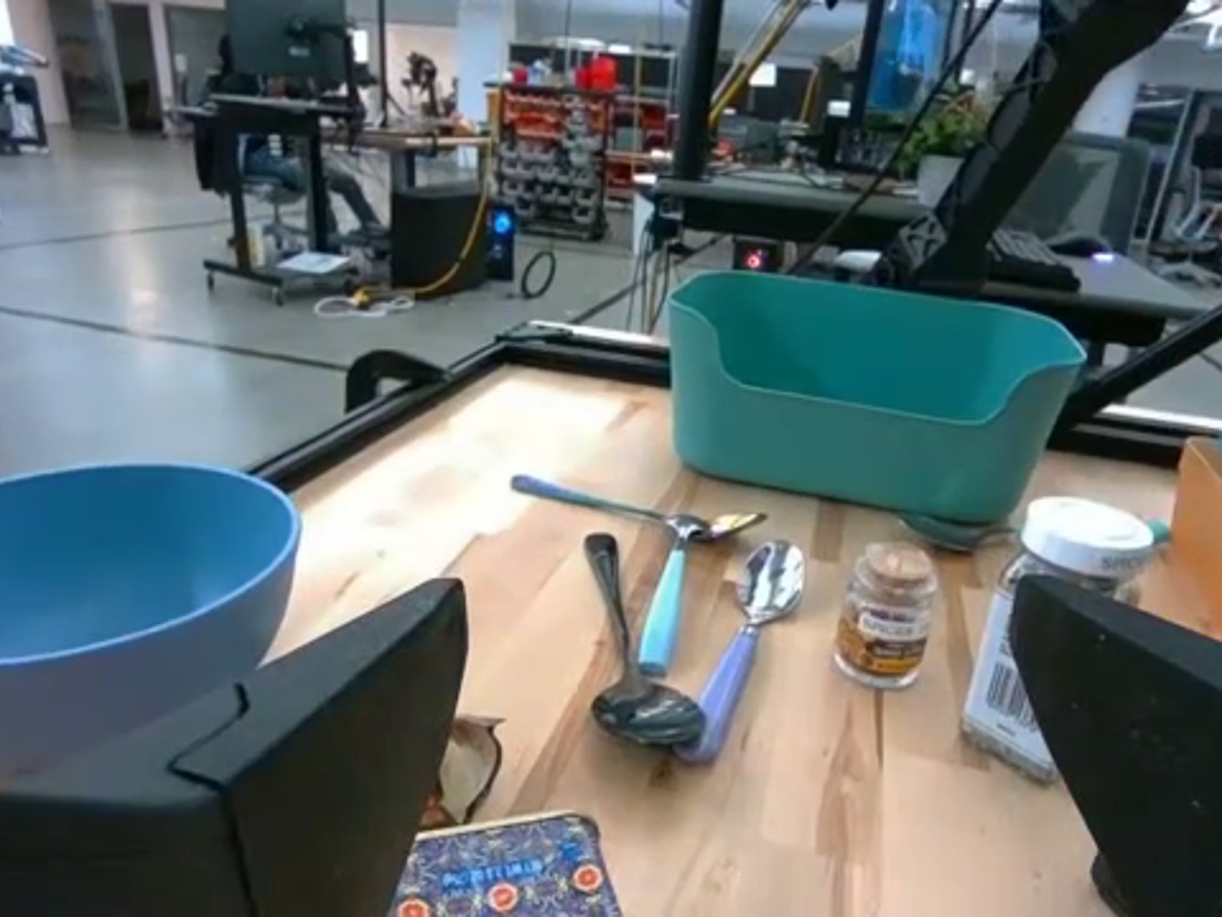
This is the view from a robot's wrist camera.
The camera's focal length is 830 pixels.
Would you mind estimating how wide the small spice jar located at [882, 632] is?
a) 7.1 centimeters b) 3.7 centimeters c) 13.5 centimeters
b) 3.7 centimeters

The small spice jar located at [882, 632] — depth?
a) 20.2 centimeters b) 36.2 centimeters c) 64.8 centimeters
b) 36.2 centimeters

Please tell me how long the small spice jar located at [882, 632] is.
a) 6.4 centimeters b) 3.1 centimeters
a) 6.4 centimeters

